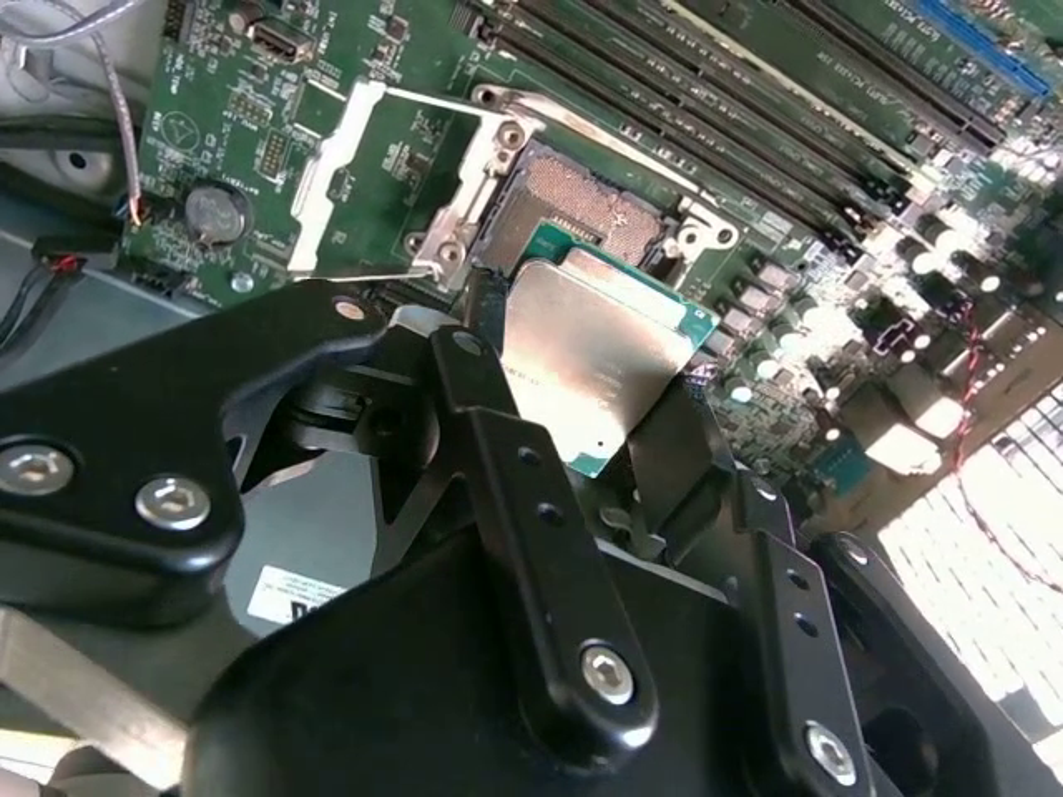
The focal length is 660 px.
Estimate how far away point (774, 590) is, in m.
0.09
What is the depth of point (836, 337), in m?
0.26
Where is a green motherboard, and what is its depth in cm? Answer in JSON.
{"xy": [761, 156], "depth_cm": 21.4}
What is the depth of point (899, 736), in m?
0.09
